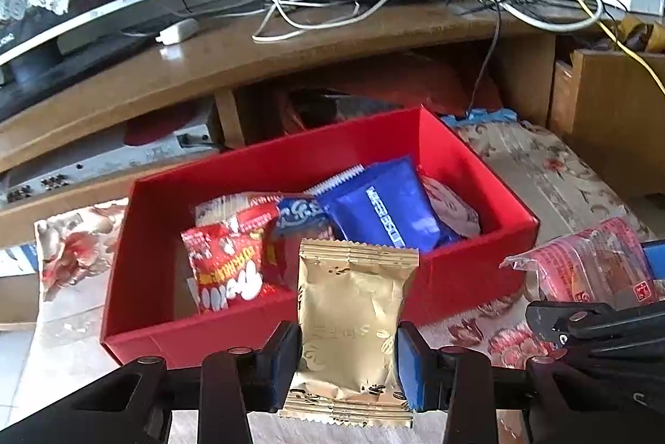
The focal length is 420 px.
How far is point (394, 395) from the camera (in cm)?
14.0
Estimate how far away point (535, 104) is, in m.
0.55
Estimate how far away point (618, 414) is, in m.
0.06
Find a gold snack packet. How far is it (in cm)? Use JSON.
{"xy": [353, 287], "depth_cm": 15.5}
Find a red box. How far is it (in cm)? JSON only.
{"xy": [458, 277], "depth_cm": 25.1}
